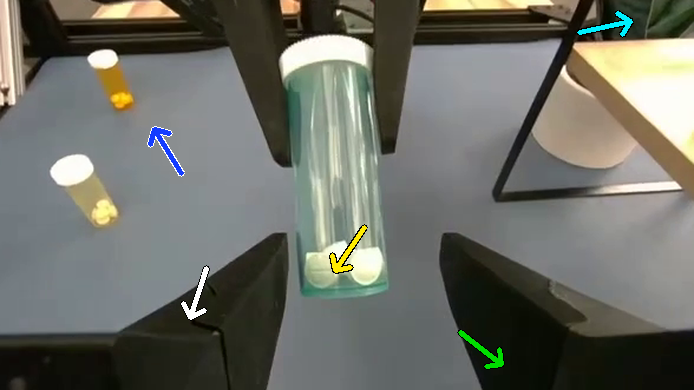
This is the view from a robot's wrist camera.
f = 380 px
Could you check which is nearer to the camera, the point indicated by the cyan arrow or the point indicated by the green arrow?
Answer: The point indicated by the green arrow sits closer.
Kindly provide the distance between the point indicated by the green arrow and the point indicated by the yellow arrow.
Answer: It's about 3.9 centimeters.
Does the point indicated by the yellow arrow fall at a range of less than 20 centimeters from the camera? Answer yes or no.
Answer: yes
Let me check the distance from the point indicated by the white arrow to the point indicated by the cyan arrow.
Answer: Roughly 36.5 centimeters in a straight line.
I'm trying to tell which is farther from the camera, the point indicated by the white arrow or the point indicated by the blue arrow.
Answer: The farther one is the point indicated by the blue arrow.
